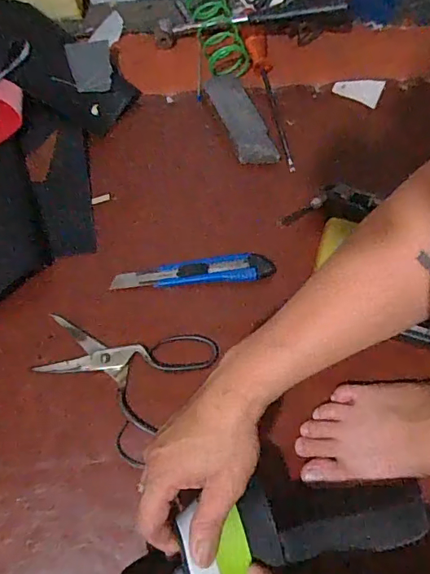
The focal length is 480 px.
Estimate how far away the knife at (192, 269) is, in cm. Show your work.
Opposite edges: (114, 278), (276, 267)
True span across the view ≈ 18.7 cm
Apparent span = √((276 - 114)² + (278 - 267)²) = 162 px
Distance = focal length × true span / apparent span = 480 × 18.7 / 162 = 55.4 cm
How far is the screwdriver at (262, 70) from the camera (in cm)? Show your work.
Opposite edges: (257, 29), (289, 171)
True span across the view ≈ 19.5 cm
Apparent span = √((289 - 257)² + (171 - 29)²) = 146 px
Distance = focal length × true span / apparent span = 480 × 19.5 / 146 = 64.1 cm
